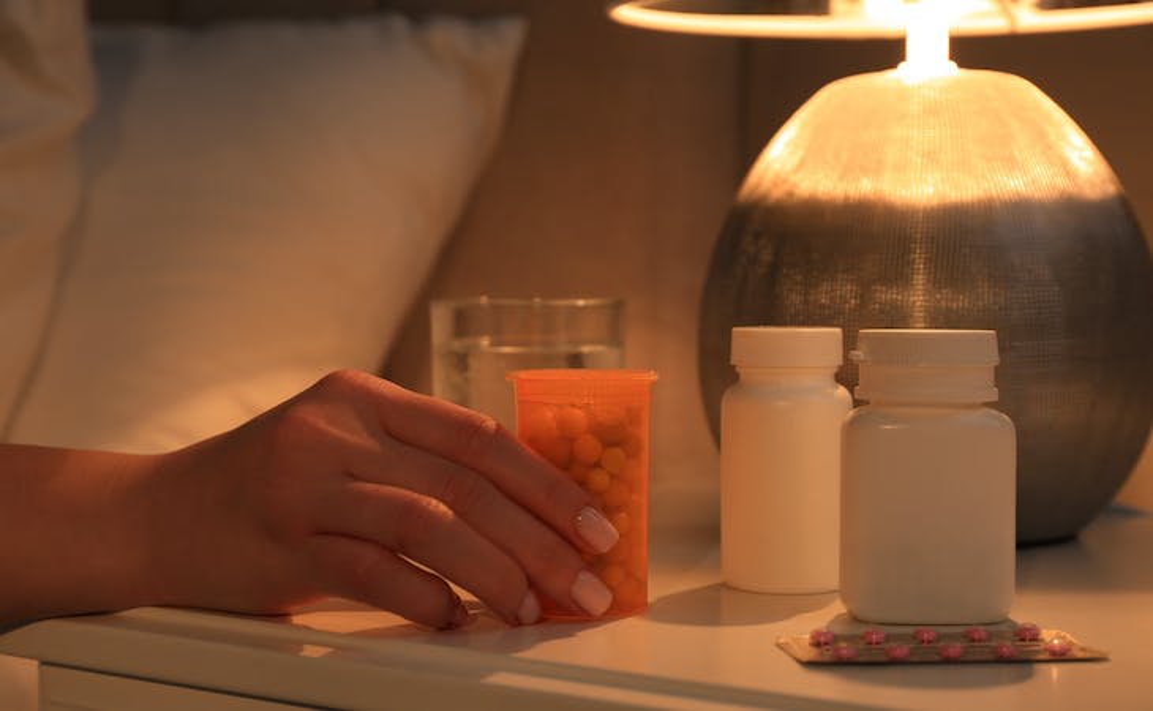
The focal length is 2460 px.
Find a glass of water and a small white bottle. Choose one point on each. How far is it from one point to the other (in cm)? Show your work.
Glass of water: at (517, 345), depth ≈ 101.3 cm
Small white bottle: at (929, 481), depth ≈ 73.0 cm
Gap in the image plane ≈ 13.6 cm
Depth gap = 101.3 − 73.0 = 28.3 cm
Distance = √(gap in the image plane² + depth gap²) = √(13.6² + 28.3²) = 31.4 cm
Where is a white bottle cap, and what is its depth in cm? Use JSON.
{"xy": [926, 365], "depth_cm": 72.2}
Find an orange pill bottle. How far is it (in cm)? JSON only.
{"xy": [597, 463], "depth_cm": 76.9}
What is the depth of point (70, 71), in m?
1.052
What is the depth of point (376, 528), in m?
0.751
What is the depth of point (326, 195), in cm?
109.3
